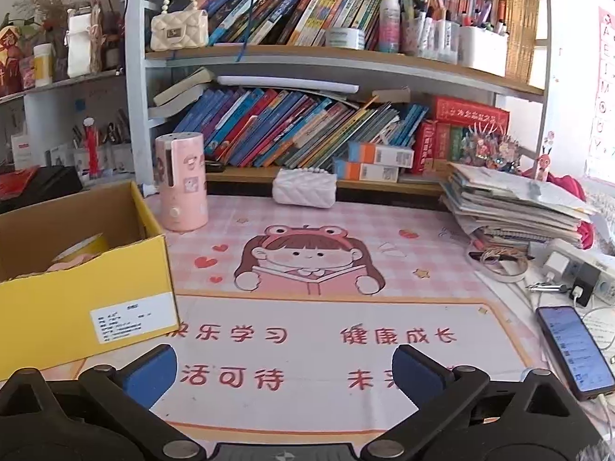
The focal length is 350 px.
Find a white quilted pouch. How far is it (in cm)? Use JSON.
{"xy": [301, 186], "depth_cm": 65.3}
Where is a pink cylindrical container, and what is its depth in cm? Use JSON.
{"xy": [179, 152], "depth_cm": 51.2}
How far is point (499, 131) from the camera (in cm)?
66.9
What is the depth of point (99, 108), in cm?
92.0
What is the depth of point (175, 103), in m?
0.69
